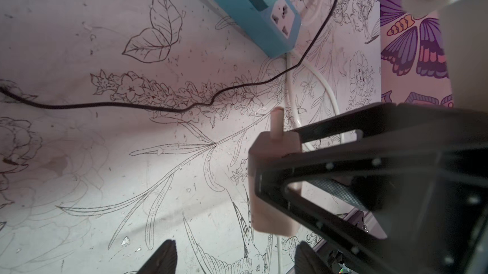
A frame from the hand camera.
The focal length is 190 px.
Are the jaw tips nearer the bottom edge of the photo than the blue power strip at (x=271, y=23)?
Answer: Yes.
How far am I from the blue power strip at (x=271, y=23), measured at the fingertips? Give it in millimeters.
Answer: Roughly 211 millimeters.
